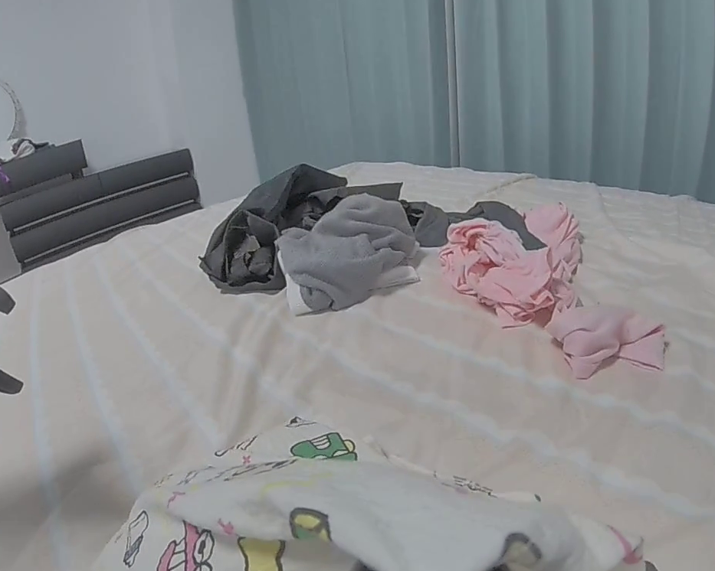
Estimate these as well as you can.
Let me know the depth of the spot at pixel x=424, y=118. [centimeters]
167.4
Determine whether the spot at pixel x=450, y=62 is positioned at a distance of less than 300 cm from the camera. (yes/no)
Yes.
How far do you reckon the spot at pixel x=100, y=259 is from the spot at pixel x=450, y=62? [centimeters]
142.9
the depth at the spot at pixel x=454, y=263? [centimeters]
54.9
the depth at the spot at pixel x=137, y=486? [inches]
11.4
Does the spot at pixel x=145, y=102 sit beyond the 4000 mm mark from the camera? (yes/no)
No.
